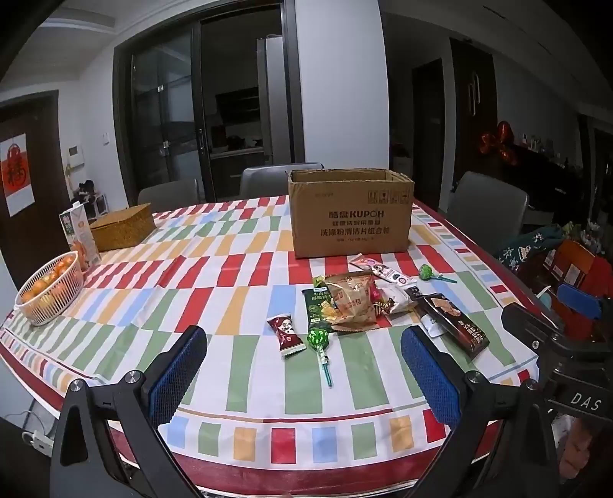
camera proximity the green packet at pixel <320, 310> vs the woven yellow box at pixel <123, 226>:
green packet
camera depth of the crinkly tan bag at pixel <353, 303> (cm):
28.2
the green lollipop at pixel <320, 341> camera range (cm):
26.7
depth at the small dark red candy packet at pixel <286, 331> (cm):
28.1
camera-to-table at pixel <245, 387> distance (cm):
23.1
